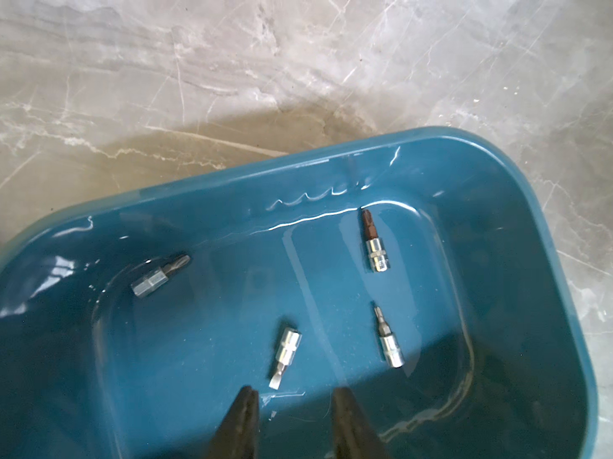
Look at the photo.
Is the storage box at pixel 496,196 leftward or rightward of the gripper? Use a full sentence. In this image, the storage box at pixel 496,196 sits on the gripper's right.
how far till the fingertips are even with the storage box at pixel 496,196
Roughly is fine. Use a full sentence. In the gripper's forward direction, the gap from the tips to the storage box at pixel 496,196 measures 3 inches.
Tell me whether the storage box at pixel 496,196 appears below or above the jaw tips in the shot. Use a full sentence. In the shot, the storage box at pixel 496,196 is above the jaw tips.
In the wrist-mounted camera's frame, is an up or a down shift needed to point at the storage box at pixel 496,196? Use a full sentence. In the gripper's camera frame, the direction toward the storage box at pixel 496,196 is up.
